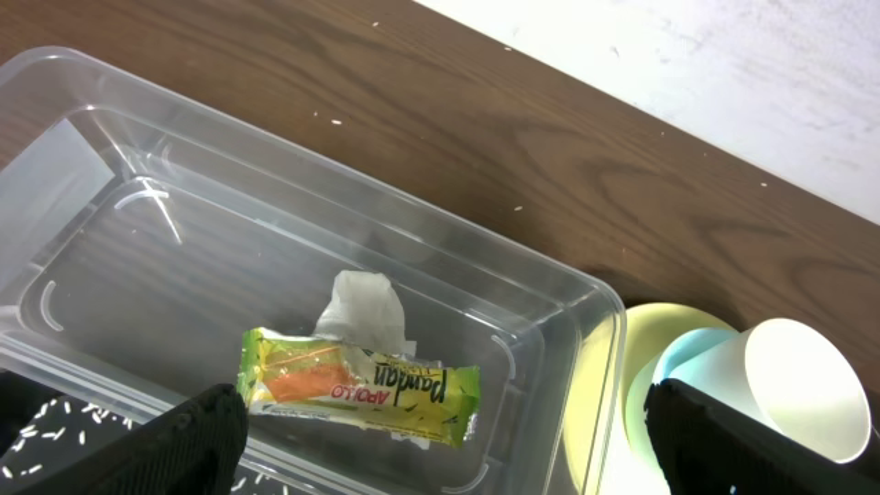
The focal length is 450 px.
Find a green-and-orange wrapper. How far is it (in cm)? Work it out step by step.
Location: (310, 377)
Edges: (241, 368), (477, 406)
Span in pixels = √((477 - 241)² + (406 - 368)²) = 239 px
Actual span ≈ 13.0 cm
Depth = focal length × actual span / span in pixels = 450 × 13.0 / 239 = 24.5 cm
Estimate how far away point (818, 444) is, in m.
0.230
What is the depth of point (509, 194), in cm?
36.7
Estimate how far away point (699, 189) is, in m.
0.416
